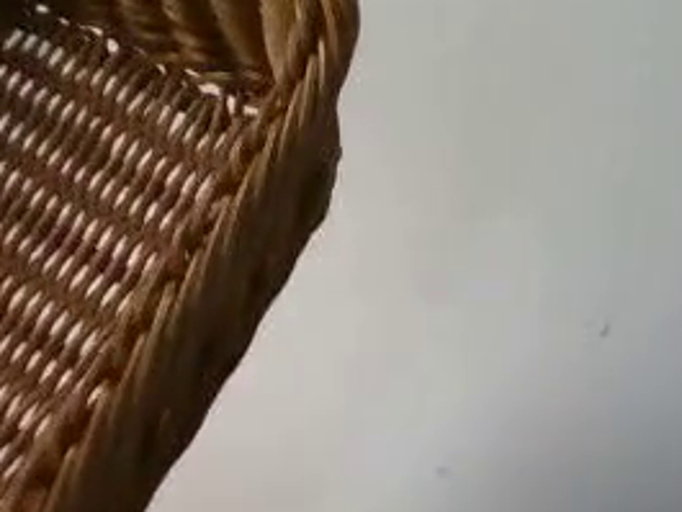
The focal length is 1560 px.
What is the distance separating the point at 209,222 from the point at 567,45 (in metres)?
0.282

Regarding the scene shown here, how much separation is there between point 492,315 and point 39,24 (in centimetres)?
18.5

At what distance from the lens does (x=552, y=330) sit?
1.761 ft

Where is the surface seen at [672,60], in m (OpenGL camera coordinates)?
(0.121, 0.072, -0.566)

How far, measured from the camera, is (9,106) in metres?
0.455

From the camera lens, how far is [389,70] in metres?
0.628

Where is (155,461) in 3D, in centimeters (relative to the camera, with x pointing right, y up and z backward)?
(-4.0, -4.5, -34.6)

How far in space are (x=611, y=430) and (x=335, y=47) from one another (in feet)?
0.685

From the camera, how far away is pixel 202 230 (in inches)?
13.57

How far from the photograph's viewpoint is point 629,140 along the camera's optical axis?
0.559 meters

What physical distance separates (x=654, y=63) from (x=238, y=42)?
0.214 metres

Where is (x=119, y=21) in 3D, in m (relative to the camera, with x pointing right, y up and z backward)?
(-0.060, 0.064, -0.441)

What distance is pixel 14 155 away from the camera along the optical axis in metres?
0.448

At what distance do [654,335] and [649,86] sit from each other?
0.101 metres

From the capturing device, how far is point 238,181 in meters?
0.348

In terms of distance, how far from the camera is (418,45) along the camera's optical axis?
627 mm

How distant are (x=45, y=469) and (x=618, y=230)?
0.273 metres

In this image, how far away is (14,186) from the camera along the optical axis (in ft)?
1.455
